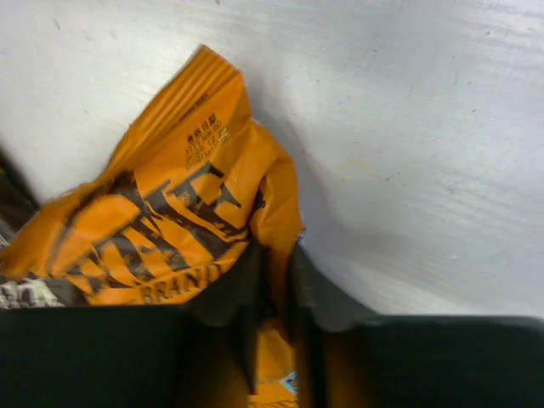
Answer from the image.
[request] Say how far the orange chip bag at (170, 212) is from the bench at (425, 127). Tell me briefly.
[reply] From the orange chip bag at (170, 212) to the bench at (425, 127) it is 0.099m.
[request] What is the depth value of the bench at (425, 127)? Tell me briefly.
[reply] The bench at (425, 127) lies at roughly 0.115m from the camera.
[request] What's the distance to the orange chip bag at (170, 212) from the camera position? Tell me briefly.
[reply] The distance between the lens and the orange chip bag at (170, 212) is 0.131m.
